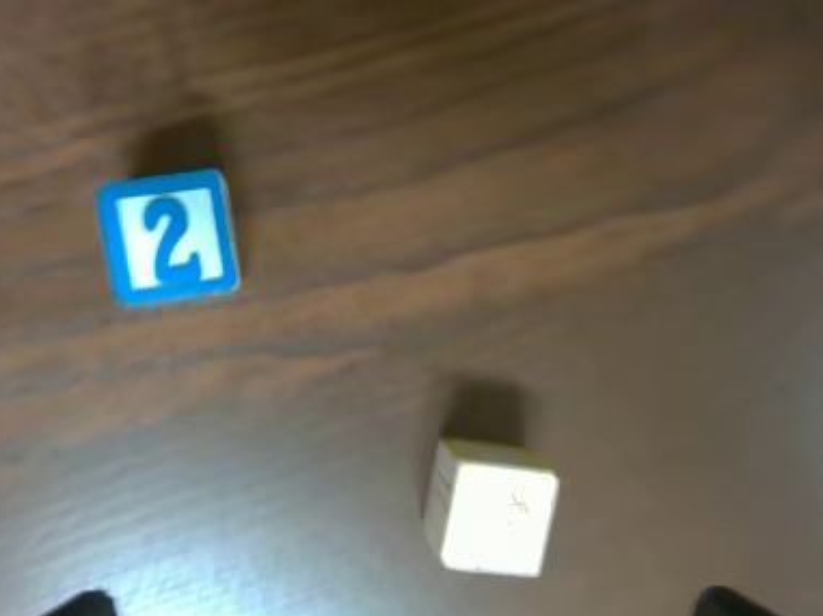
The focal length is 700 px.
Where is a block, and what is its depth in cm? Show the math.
Pixel: (493, 489)
Opposite edges: (429, 499), (551, 519)
Span in pixels = sqrt((551 - 429)^2 + (519 - 499)^2) = 124 px
Physical span: about 3.6 cm
Depth = focal length * physical span / span in pixels = 700 * 3.6 / 124 = 20.3 cm
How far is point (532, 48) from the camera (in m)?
0.208
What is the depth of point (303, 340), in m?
0.211
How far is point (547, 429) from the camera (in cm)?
22.9
